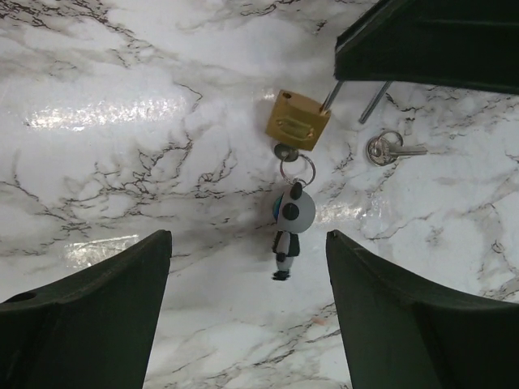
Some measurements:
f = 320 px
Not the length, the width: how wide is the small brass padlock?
0.032 meters
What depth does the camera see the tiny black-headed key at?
0.196 meters
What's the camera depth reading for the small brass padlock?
0.177 meters
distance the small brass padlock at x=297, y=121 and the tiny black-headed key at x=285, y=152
0.025 meters
